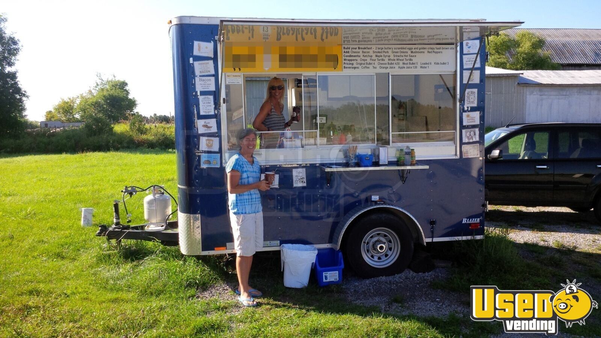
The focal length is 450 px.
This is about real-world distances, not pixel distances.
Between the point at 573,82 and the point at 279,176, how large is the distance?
2213 centimetres

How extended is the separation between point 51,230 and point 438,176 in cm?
611

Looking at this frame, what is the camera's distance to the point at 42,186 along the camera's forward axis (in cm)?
1184

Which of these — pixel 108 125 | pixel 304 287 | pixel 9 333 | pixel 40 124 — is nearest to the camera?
pixel 9 333

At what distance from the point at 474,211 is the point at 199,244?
3106 millimetres

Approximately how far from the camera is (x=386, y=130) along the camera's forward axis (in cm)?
501

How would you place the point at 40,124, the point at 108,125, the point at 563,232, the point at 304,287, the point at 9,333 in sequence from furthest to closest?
the point at 40,124 > the point at 108,125 > the point at 563,232 > the point at 304,287 > the point at 9,333

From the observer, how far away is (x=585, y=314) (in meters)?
4.18

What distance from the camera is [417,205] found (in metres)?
5.02

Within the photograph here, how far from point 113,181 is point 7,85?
28163 mm

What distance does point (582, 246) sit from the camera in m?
6.32

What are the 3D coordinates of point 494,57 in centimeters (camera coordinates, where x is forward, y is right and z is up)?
(2722, 1180, 681)

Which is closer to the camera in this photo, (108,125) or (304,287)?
(304,287)

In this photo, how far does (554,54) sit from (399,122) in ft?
128

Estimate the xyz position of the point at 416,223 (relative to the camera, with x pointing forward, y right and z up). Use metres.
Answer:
(4.98, 1.29, -0.61)

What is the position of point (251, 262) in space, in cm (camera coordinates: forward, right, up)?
(459, -50, -96)

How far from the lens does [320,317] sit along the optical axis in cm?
407

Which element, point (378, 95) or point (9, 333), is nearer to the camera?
point (9, 333)

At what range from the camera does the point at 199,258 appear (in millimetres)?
5406

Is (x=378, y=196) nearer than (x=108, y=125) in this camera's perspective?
Yes

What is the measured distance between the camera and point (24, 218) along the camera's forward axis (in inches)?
321

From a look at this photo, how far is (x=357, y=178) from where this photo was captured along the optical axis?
16.1 feet

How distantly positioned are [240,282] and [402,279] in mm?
1825
